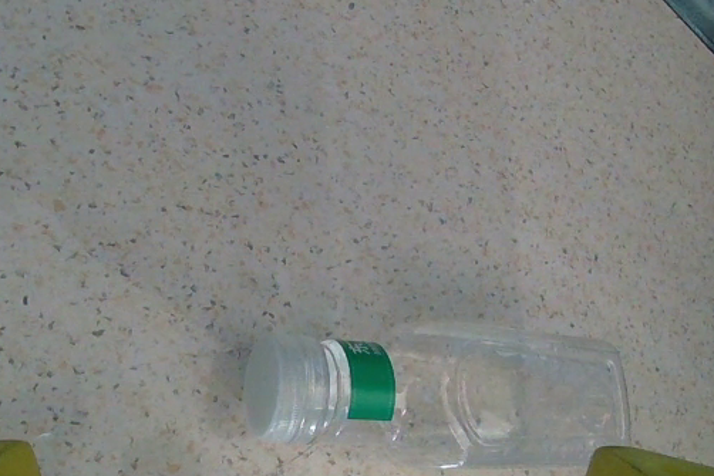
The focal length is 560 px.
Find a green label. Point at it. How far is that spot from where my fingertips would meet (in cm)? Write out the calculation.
Where the fingertips would meet: pixel (310, 472), depth ≈ 9.3 cm
Green label: pixel (367, 358), depth ≈ 20.8 cm
Ahead = object depth - fingertip depth = 20.8 - 9.3 = 11.5 cm
Right of the fingertips ≈ 2.3 cm
Down from the fingertips ≈ -0.1 cm
Total distance = sqrt(ahead^2 + right^2 + down^2) = sqrt(11.5^2 + 2.3^2 + (-0.1)^2) = 11.7 cm
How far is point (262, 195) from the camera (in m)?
0.256
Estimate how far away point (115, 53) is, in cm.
24.3
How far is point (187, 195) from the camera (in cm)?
24.1
